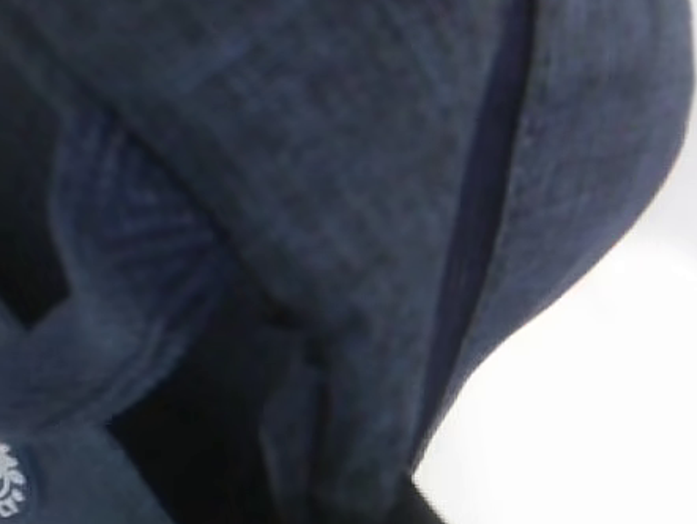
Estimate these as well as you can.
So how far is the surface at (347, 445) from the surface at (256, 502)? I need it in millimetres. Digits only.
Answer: 14
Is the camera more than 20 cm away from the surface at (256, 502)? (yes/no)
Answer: no
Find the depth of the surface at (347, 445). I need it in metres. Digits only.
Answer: 0.088
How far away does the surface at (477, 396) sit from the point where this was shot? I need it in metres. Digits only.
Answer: 0.310
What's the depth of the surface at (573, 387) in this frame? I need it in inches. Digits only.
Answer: 13.0
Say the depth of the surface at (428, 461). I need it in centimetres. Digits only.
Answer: 29.3
